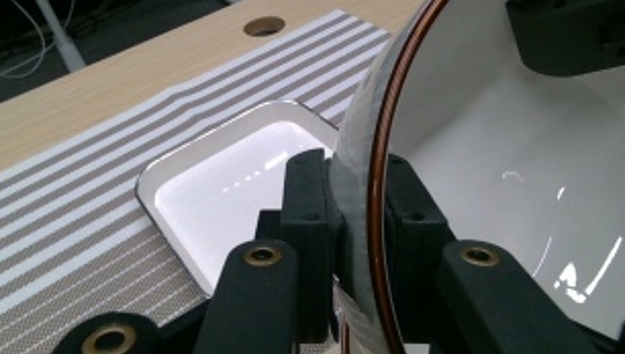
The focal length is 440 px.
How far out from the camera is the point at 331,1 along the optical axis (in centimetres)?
55.5

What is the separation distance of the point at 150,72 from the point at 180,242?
25.1 centimetres

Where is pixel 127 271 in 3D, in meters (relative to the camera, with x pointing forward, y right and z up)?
(0.296, -0.124, -0.063)

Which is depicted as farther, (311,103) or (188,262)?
(311,103)

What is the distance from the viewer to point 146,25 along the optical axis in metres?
2.105

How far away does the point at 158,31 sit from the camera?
2046 mm

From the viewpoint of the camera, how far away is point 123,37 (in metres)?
2.034

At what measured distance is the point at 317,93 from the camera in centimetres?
41.6

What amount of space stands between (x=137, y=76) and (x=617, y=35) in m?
0.469

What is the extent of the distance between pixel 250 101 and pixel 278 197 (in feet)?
0.428

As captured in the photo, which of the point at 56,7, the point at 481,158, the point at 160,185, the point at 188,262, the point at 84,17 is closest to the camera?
the point at 481,158

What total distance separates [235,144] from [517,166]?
0.267 m

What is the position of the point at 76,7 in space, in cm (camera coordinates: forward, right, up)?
(208.0, -113.2, 81.3)

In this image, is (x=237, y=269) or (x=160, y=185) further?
(x=160, y=185)

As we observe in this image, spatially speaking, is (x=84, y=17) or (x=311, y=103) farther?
(x=84, y=17)

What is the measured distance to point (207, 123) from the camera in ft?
1.315

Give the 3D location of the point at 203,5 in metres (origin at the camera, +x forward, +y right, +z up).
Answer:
(2.210, -0.553, 0.868)

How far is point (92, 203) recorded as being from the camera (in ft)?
1.128

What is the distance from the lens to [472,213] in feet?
0.460

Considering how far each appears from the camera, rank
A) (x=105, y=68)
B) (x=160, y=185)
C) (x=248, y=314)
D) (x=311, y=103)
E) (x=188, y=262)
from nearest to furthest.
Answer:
(x=248, y=314) < (x=188, y=262) < (x=160, y=185) < (x=311, y=103) < (x=105, y=68)

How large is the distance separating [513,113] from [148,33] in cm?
218.6

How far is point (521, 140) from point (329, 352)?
16.3 cm

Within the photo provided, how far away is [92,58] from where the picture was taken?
192.3 cm
